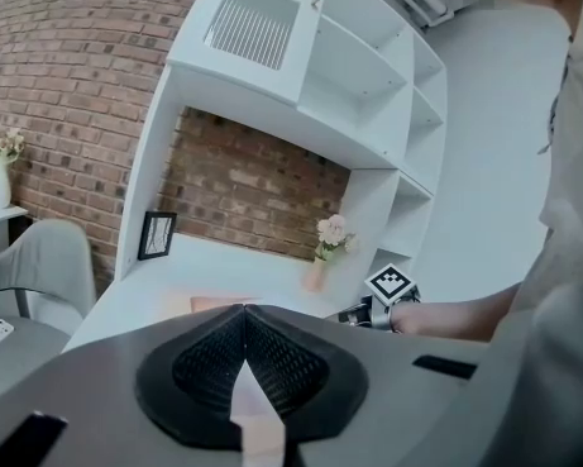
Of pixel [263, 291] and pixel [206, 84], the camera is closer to pixel [206, 84].
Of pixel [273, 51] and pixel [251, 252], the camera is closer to pixel [273, 51].
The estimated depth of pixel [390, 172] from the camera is 62.6 cm.
